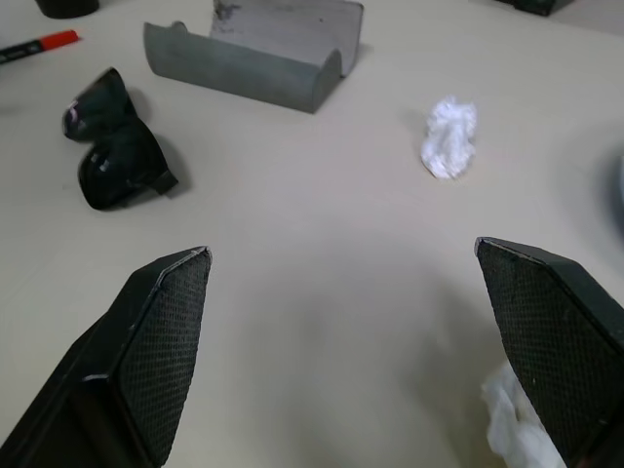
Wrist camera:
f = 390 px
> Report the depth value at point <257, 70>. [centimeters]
28.0 centimeters
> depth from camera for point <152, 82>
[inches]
12.4 inches
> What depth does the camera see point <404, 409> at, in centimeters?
14.4 centimeters
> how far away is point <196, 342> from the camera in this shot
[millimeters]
88 millimeters
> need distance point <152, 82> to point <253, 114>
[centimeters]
10.1 centimeters
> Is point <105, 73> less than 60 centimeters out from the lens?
yes
